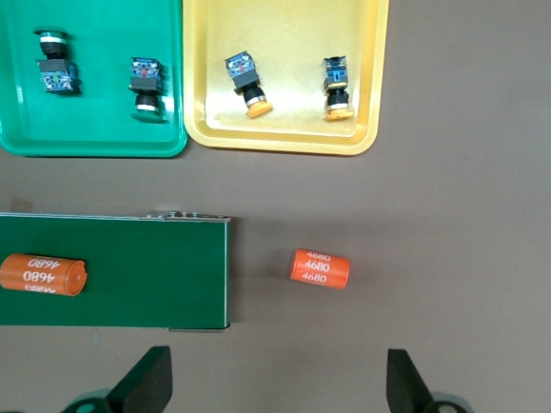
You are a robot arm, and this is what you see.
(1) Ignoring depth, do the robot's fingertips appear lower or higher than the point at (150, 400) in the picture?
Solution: Higher
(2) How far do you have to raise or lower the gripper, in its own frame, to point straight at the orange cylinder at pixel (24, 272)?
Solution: Down by 3.4 cm
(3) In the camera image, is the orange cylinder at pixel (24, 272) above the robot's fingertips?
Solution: Yes
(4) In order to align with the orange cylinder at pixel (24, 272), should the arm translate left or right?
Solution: Left
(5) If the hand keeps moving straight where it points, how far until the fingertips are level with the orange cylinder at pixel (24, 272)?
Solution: 29.0 cm
